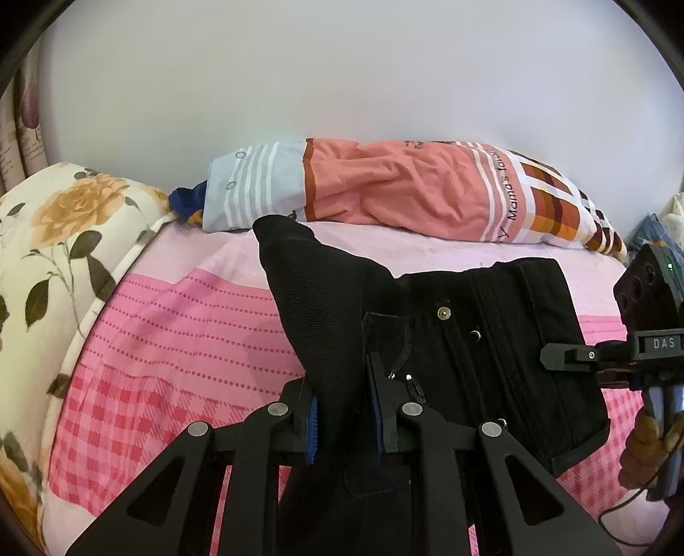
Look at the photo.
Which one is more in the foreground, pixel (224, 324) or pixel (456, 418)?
pixel (456, 418)
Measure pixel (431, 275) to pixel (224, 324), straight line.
0.195 metres
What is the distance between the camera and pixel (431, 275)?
0.178 metres
